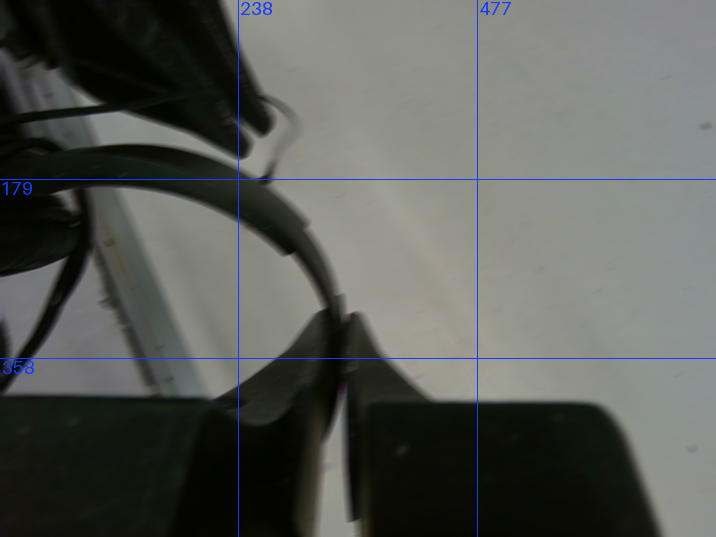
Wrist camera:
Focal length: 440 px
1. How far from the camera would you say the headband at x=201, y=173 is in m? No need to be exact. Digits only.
0.11
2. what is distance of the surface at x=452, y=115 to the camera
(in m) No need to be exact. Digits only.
0.40
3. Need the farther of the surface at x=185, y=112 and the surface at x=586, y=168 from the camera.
surface at x=586, y=168
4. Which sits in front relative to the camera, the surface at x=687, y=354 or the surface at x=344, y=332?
surface at x=344, y=332
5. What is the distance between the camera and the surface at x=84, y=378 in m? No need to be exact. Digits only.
0.37
